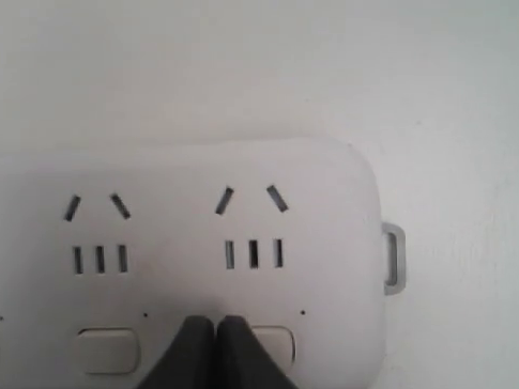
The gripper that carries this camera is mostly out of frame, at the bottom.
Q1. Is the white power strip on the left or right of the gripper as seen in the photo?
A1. Left.

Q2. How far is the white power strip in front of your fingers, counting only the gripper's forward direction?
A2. 2.5 centimeters.

